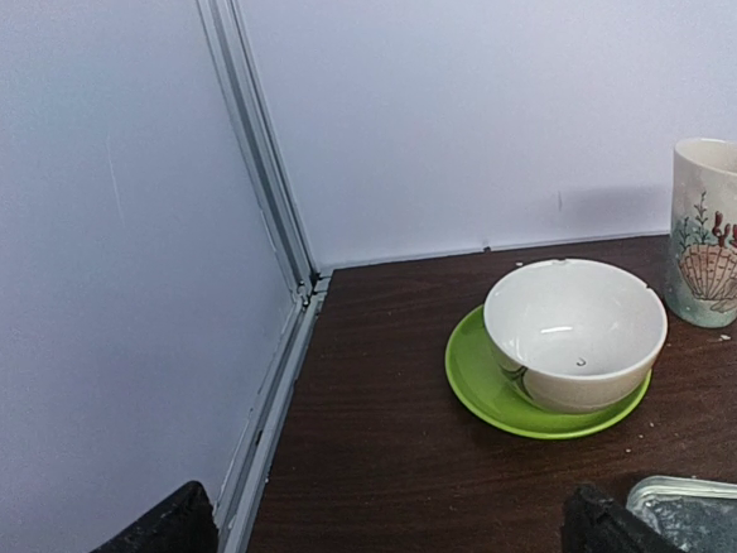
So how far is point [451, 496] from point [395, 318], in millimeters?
~188 millimeters

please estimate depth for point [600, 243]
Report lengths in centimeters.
~42.9 centimeters

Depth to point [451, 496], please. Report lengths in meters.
~0.225 meters

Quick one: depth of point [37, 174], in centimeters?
~17.7 centimeters

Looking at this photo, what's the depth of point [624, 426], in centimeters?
~23.1 centimeters

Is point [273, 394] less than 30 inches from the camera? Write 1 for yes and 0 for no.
1

